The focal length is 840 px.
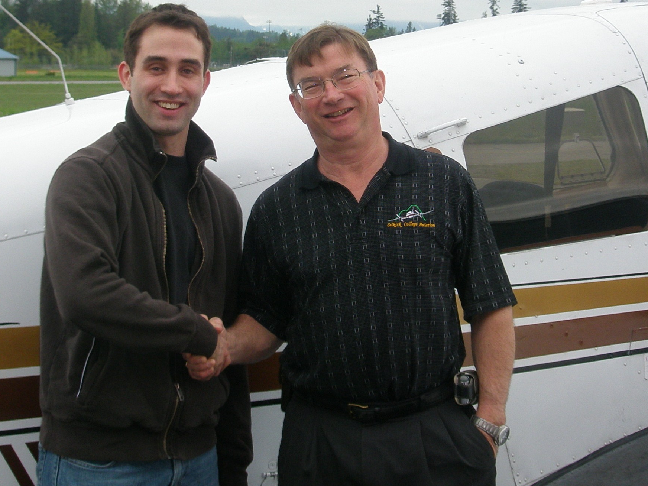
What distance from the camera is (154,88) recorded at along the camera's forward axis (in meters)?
2.27

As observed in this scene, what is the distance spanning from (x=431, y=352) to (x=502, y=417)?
308 mm

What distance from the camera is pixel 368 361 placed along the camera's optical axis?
2.28 metres

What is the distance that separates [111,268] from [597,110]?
84.8 inches

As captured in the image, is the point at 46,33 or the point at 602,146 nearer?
the point at 602,146

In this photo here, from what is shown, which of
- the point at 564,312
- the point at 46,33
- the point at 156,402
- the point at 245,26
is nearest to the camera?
the point at 156,402

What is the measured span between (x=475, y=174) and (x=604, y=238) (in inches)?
22.2

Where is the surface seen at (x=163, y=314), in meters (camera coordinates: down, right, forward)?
(0.17, -0.38, 2.00)

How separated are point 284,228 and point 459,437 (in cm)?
75

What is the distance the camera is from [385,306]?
2.29 meters

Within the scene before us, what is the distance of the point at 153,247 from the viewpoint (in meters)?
2.21

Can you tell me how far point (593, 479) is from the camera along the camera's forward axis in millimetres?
3080

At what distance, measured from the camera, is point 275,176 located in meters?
2.83

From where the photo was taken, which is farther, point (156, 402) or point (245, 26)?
point (245, 26)

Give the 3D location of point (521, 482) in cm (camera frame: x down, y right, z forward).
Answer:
(86, 71, 307)

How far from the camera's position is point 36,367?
99.1 inches

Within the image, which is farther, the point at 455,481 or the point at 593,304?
the point at 593,304

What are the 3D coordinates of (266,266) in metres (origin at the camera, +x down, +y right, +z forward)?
(0.07, -0.17, 2.47)

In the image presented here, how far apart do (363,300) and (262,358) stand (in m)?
0.43

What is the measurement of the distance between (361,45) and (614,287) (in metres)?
1.45

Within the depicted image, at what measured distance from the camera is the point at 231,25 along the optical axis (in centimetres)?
730

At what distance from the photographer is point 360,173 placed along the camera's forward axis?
95.2 inches

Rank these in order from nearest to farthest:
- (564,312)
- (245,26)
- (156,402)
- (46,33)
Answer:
(156,402)
(564,312)
(245,26)
(46,33)
